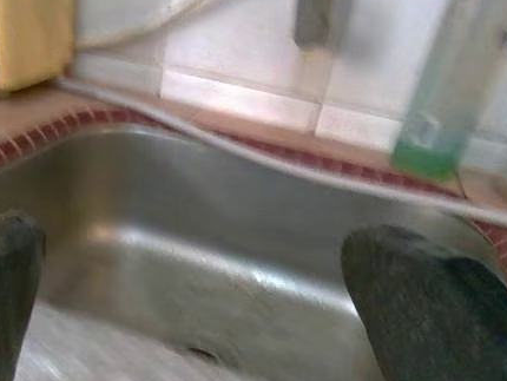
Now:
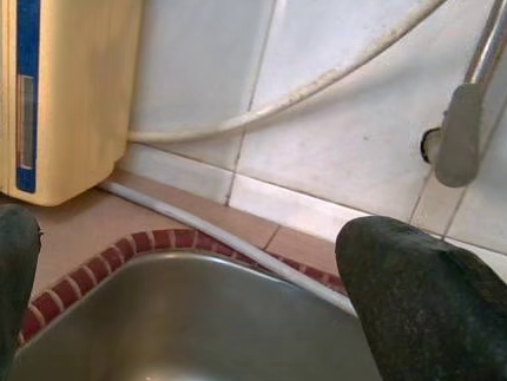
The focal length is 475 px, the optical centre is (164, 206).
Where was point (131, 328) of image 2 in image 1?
[81, 188]
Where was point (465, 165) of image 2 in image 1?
[313, 32]
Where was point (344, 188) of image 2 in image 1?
[245, 71]
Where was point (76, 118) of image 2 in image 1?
[23, 17]
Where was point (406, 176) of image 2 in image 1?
[289, 56]
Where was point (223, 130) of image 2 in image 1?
[148, 30]
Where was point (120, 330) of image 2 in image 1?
[72, 188]
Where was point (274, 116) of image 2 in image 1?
[187, 16]
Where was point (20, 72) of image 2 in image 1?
out of view
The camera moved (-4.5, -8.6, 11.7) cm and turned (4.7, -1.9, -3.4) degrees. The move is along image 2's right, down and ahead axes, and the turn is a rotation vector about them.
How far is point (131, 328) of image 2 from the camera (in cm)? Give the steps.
In image 1: (81, 188)
Lens distortion: small
Without the rotation = (81, 188) rotated by (-4.7, 1.9, 3.4) degrees = (97, 223)
Shift in y = 223 - 328 = -105 px
Pixels from centre = 223 - 206 = 17 px
Depth = (focal length * move down - pixels from centre * move ahead) / shift = (475 * (-8.6) - 17 * 11.7) / (-105) = (-4085 - 198.9) / (-105) = -4283.9 / (-105) = 40.8 cm
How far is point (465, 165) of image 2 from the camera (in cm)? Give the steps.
In image 1: (313, 32)
Lens distortion: small
Without the rotation = (313, 32) rotated by (-4.7, 1.9, 3.4) degrees = (335, 83)
Shift in x = 335 - 465 = -130 px
Pixels from centre = 335 - 164 = 171 px
Depth = (focal length * move right - pixels from centre * move ahead) / shift = (475 * (-4.5) - 171 * 11.7) / (-130) = (-2137.5 - 2000.7) / (-130) = -4138.2 / (-130) = 31.8 cm
